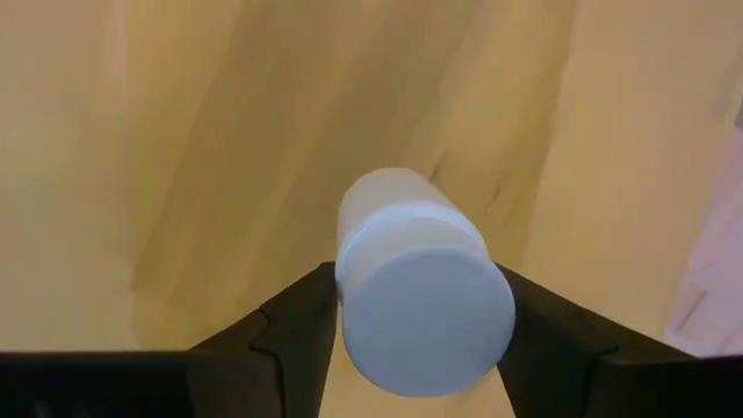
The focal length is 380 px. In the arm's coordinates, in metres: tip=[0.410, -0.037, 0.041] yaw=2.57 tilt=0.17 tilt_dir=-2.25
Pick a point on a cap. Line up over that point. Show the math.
Cap: at (353, 251)
Spot straight below the gripper: (410, 274)
Offset right in the picture ~ -0.015 m
Offset up in the picture ~ 0.013 m
Picture right, in the arm's axes = (cos(yaw), sin(yaw)) = (cos(2.57), sin(2.57)) = (-0.841, 0.541)
Picture up, in the arm's axes = (-sin(yaw), cos(yaw)) = (-0.541, -0.841)
Move = offset right * picture right + offset up * picture up = -0.015 * (-0.841, 0.541) + 0.013 * (-0.541, -0.841) = (0.006, -0.019) m
New position = tip + move = (0.410, -0.037) + (0.006, -0.019) = (0.416, -0.056) m
Distance to move = sqrt(0.006**2 + (-0.019)**2) = 0.01992 m
Lined up before moving (within 0.02 m)? 0.01992 < 0.02, so yes
